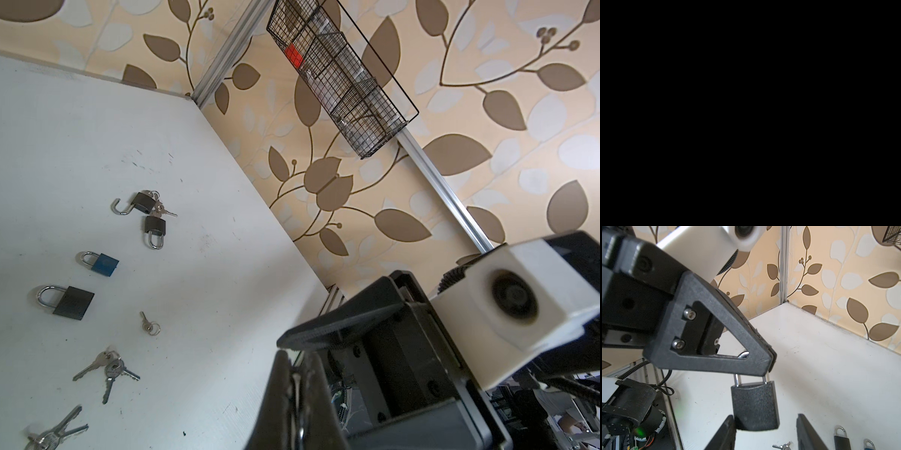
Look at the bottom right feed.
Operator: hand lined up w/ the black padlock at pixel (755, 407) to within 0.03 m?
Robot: yes
